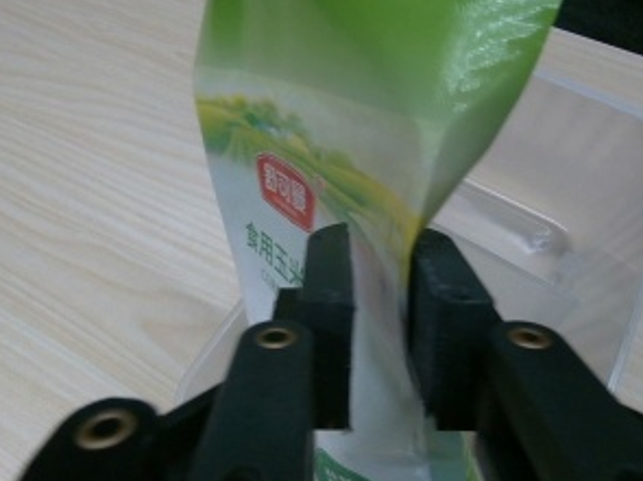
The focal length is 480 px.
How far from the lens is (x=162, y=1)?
1.332 feet

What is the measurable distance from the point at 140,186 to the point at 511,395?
299 mm

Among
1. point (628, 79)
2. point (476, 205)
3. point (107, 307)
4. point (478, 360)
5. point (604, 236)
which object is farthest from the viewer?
point (628, 79)

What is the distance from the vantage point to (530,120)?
9.96 inches

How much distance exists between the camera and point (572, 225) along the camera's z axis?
28.3cm

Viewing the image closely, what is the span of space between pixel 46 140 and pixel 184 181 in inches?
4.32

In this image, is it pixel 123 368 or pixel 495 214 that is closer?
pixel 123 368

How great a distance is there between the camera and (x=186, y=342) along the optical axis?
0.268m

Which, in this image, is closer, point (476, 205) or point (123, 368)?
point (123, 368)

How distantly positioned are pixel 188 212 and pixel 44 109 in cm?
14.8

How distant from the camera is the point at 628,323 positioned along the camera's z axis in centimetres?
17.0

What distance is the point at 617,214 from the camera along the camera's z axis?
24.5 cm

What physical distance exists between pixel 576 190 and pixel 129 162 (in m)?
0.286

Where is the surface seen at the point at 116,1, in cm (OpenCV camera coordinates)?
(-17.6, -20.7, 40.8)

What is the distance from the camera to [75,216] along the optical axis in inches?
12.13

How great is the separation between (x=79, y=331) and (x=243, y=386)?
24.9 cm

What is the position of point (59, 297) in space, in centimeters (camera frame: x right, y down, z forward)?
(-15.4, 3.3, 28.3)

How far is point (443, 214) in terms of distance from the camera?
298 millimetres

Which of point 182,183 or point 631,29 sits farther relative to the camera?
point 631,29

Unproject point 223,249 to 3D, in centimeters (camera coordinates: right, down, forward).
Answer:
(-6.0, 0.5, 29.4)

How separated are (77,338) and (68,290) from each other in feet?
0.103

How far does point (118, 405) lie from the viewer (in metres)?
0.063

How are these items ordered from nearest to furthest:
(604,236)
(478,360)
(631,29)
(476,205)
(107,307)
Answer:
(478,360), (604,236), (107,307), (476,205), (631,29)
